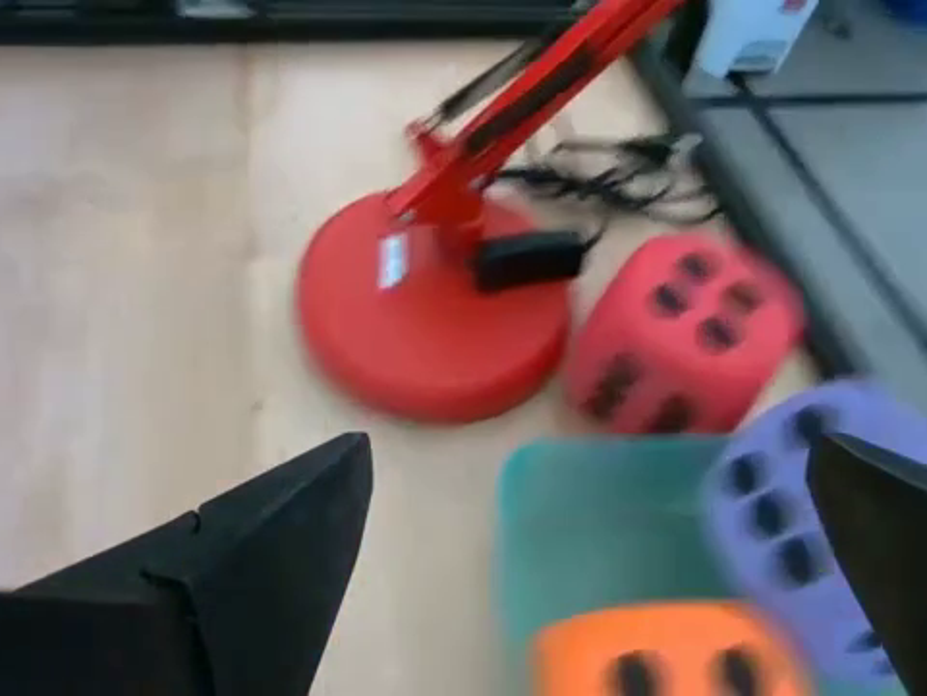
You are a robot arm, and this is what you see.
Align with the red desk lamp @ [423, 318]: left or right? left
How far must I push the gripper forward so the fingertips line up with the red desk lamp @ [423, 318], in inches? 7.7
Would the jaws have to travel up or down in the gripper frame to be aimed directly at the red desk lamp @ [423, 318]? down
